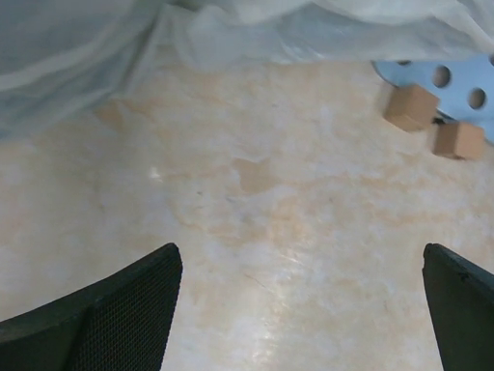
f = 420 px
**Would you say the trash bag at pixel x=14, y=46 is to the right of my fingertips? Write 1 for yes and 0 for no.**
0

**Is it true that advancing the gripper 4 cm would make its fingertips undershoot the trash bag at pixel x=14, y=46? Write 1 for yes and 0 for no.**
1

